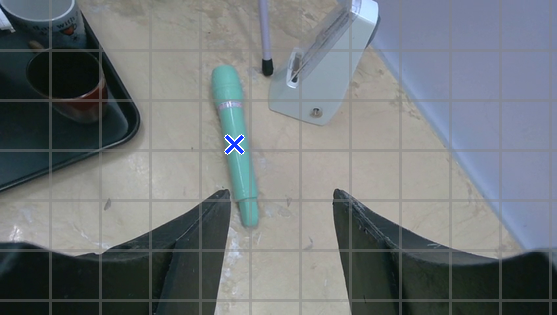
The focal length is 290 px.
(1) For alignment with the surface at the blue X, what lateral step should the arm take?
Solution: 65 millimeters to the left.
